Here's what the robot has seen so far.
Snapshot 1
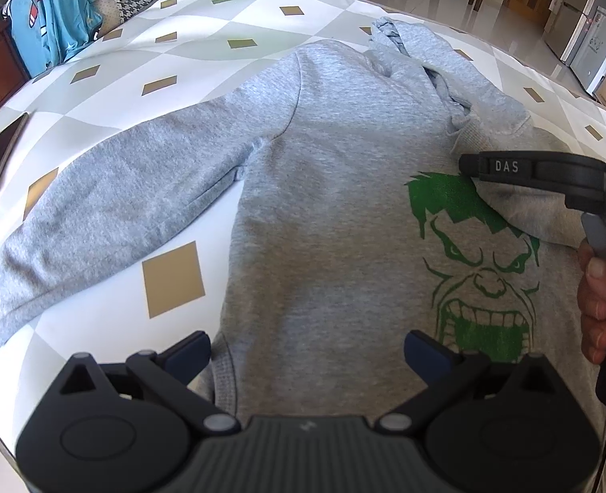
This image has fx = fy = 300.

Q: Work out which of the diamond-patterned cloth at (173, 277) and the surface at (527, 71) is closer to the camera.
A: diamond-patterned cloth at (173, 277)
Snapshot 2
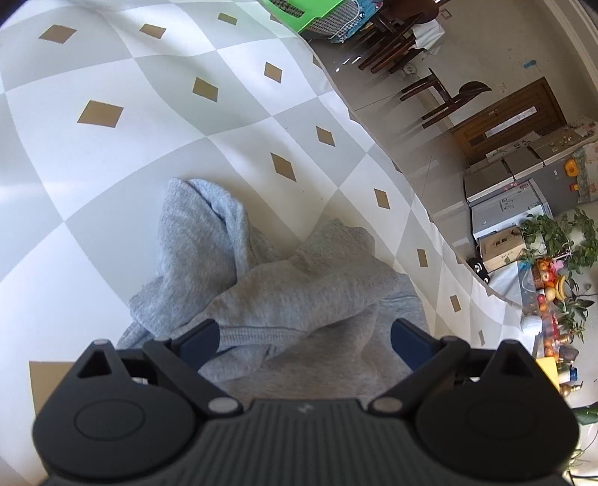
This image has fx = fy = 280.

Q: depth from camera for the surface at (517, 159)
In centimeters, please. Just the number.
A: 209.9
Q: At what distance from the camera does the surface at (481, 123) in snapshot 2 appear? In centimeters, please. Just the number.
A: 337.9
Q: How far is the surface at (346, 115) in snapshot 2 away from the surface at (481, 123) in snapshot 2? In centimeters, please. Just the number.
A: 425.5
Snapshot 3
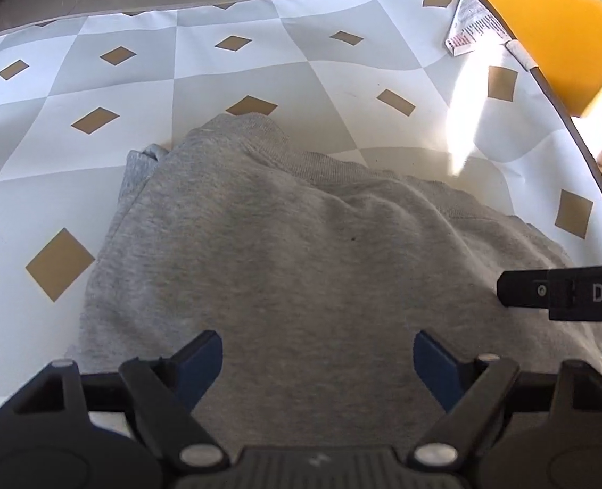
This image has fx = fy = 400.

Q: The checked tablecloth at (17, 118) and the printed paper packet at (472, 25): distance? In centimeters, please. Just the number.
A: 59.9
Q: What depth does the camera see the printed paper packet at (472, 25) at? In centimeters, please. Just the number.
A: 45.1
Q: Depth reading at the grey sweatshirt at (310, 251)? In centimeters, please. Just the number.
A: 21.8
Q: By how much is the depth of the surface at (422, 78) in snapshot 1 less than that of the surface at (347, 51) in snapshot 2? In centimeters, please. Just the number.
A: 147.7
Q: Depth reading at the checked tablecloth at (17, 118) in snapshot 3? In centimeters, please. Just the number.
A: 36.4
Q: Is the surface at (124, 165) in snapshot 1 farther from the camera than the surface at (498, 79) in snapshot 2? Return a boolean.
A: false
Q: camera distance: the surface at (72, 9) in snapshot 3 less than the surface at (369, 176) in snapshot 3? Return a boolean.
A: false
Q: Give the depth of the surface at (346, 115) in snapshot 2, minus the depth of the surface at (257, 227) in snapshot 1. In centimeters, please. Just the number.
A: 41.8
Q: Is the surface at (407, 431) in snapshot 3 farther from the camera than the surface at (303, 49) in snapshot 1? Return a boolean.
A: false
